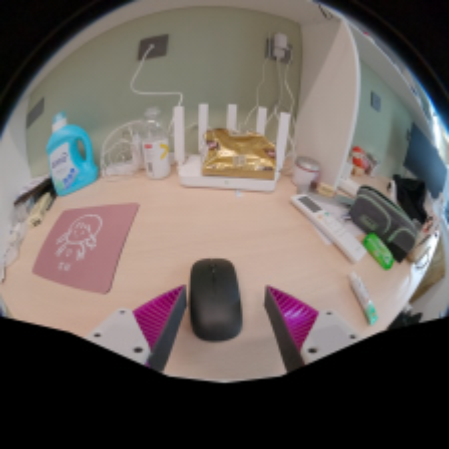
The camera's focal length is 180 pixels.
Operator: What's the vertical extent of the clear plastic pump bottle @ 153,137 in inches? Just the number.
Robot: 6.7
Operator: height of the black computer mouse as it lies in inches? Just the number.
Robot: 1.3
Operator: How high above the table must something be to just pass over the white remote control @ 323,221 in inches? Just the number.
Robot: 0.8
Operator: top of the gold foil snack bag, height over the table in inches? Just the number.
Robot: 4.7
